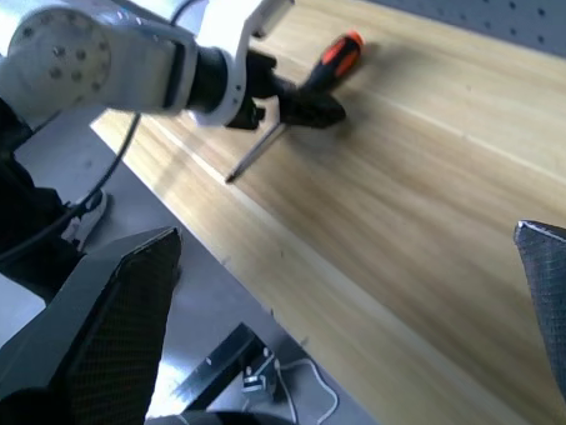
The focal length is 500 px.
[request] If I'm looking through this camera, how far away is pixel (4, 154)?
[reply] I'd estimate 28.5 centimetres.
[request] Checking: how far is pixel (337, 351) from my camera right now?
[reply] Close to 31.6 centimetres.
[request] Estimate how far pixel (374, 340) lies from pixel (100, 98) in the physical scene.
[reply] 23.0 centimetres
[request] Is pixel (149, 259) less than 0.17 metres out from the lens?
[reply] Yes
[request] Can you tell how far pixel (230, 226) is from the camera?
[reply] 41.7 centimetres, roughly.
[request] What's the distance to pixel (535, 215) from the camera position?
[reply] 31.4 centimetres, roughly.
